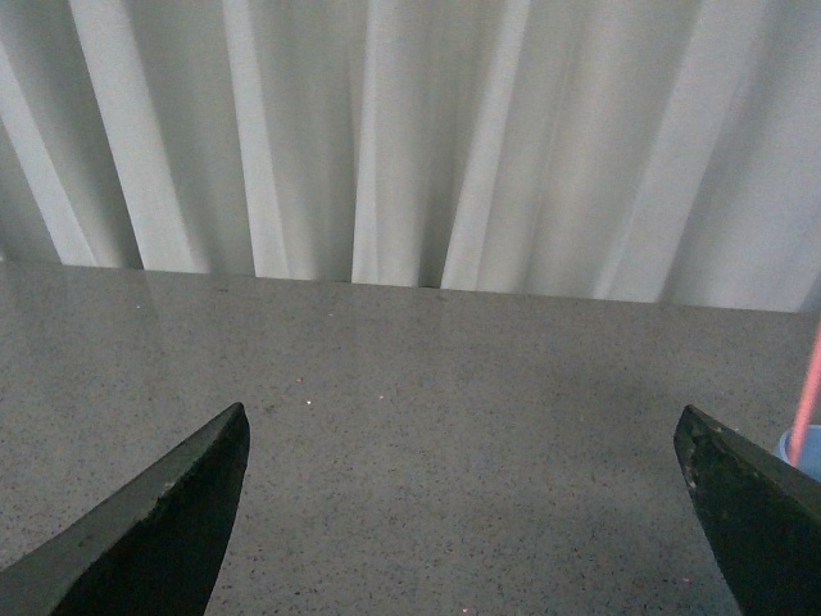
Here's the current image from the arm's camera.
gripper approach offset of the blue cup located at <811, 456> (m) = 0.167
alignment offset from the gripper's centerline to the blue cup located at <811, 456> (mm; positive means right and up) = [257, -179]
